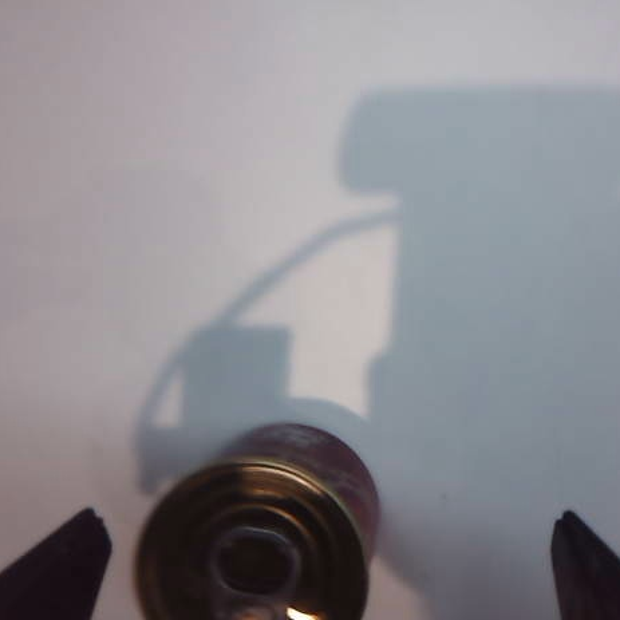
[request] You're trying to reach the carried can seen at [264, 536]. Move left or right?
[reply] left
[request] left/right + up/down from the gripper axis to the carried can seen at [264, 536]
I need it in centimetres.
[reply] 2 cm left / 4 cm down
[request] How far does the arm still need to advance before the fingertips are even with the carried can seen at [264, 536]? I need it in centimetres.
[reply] 3 cm
